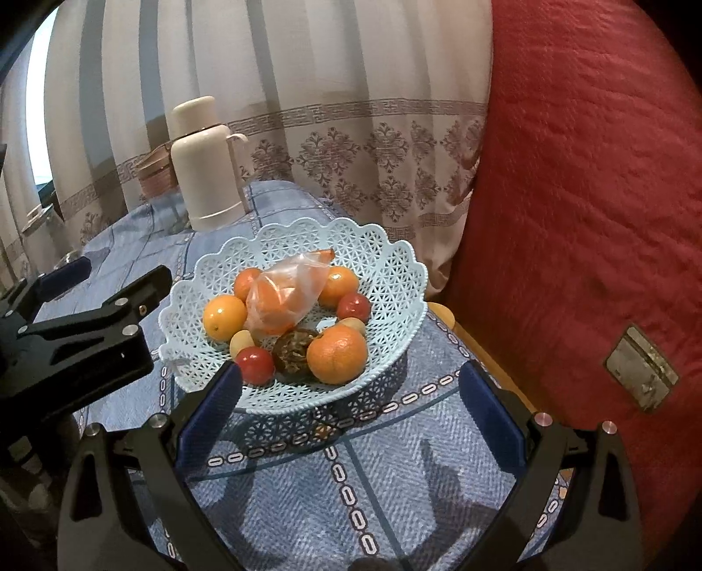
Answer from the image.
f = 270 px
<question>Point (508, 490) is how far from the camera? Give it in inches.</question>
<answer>3.9</answer>
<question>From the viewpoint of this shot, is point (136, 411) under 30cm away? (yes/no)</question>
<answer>yes</answer>
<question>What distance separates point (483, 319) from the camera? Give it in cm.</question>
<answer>98.3</answer>
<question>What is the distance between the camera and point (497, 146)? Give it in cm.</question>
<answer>76.7</answer>
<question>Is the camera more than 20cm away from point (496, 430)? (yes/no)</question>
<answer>no</answer>
